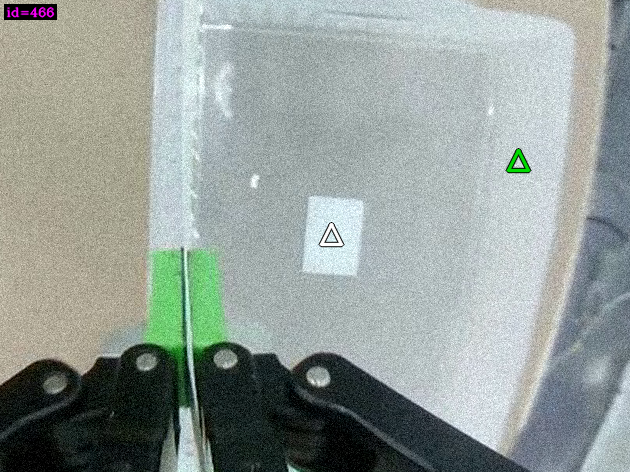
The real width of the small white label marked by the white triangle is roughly 1.4 inches.
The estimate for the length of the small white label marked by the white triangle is 2.0 inches.
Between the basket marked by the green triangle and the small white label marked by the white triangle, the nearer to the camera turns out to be the basket.
